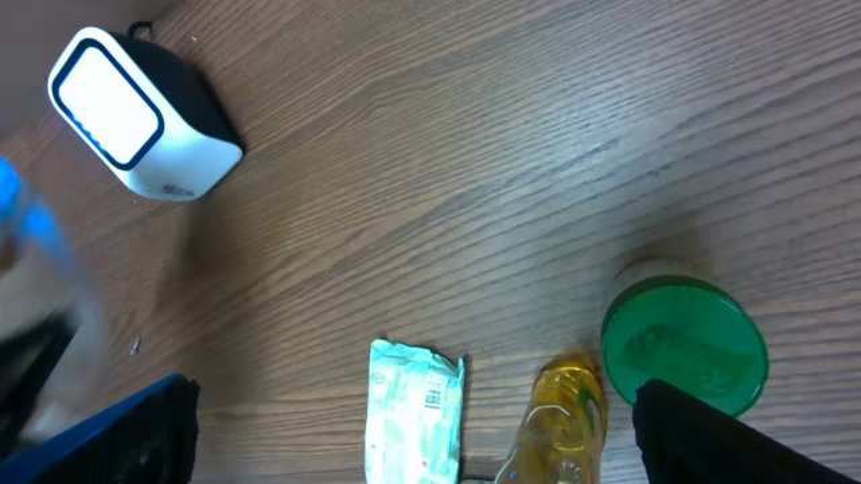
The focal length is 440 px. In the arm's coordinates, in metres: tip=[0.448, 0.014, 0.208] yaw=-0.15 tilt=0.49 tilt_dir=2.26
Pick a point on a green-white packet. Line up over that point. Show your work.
Green-white packet: at (417, 381)
Spot straight below the gripper: (546, 260)
Error right in the picture ≈ -0.085 m
Error up in the picture ≈ -0.090 m
Picture right, in the arm's axes = (cos(yaw), sin(yaw)) = (cos(-0.15), sin(-0.15)) = (0.989, -0.149)
Picture up, in the arm's axes = (-sin(yaw), cos(yaw)) = (0.149, 0.989)
Move = error right × picture right + error up × picture up = -0.085 × (0.989, -0.149) + (-0.090) × (0.149, 0.989) = (-0.097, -0.076) m
New position = tip + move = (0.448, 0.014) + (-0.097, -0.076) = (0.351, -0.062) m
Length of the move = √((-0.097)² + (-0.076)²) = 0.123 m
Lined up before the move (within 0.02 m)? 0.123 ≥ 0.02, so no
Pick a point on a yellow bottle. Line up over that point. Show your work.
Yellow bottle: at (554, 457)
Spot straight below the gripper: (546, 260)
Error right in the picture ≈ 0.018 m
Error up in the picture ≈ -0.081 m
Picture right, in the arm's axes = (cos(yaw), sin(yaw)) = (cos(-0.15), sin(-0.15)) = (0.989, -0.149)
Picture up, in the arm's axes = (-sin(yaw), cos(yaw)) = (0.149, 0.989)
Move = error right × picture right + error up × picture up = 0.018 × (0.989, -0.149) + (-0.081) × (0.149, 0.989) = (0.006, -0.083) m
New position = tip + move = (0.448, 0.014) + (0.006, -0.083) = (0.454, -0.069) m
Length of the move = √(0.006² + (-0.083)²) = 0.083 m
Lined up before the move (within 0.02 m)? 0.083 ≥ 0.02, so no
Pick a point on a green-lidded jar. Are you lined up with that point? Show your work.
Green-lidded jar: at (680, 334)
Spot straight below the gripper: (546, 260)
Error right in the picture ≈ 0.068 m
Error up in the picture ≈ -0.016 m
Picture right, in the arm's axes = (cos(yaw), sin(yaw)) = (cos(-0.15), sin(-0.15)) = (0.989, -0.149)
Picture up, in the arm's axes = (-sin(yaw), cos(yaw)) = (0.149, 0.989)
Move = error right × picture right + error up × picture up = 0.068 × (0.989, -0.149) + (-0.016) × (0.149, 0.989) = (0.065, -0.026) m
New position = tip + move = (0.448, 0.014) + (0.065, -0.026) = (0.513, -0.012) m
Length of the move = √(0.065² + (-0.026)²) = 0.070 m
Lined up (within 0.02 m)? 0.070 ≥ 0.02, so no
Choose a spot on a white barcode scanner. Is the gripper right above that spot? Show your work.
White barcode scanner: at (132, 98)
Spot straight below the gripper: (546, 260)
Error right in the picture ≈ -0.298 m
Error up in the picture ≈ 0.115 m
Picture right, in the arm's axes = (cos(yaw), sin(yaw)) = (cos(-0.15), sin(-0.15)) = (0.989, -0.149)
Picture up, in the arm's axes = (-sin(yaw), cos(yaw)) = (0.149, 0.989)
Move = error right × picture right + error up × picture up = -0.298 × (0.989, -0.149) + 0.115 × (0.149, 0.989) = (-0.278, 0.158) m
New position = tip + move = (0.448, 0.014) + (-0.278, 0.158) = (0.170, 0.172) m
Length of the move = √((-0.278)² + 0.158²) = 0.320 m
Lined up (within 0.02 m)? 0.320 ≥ 0.02, so no
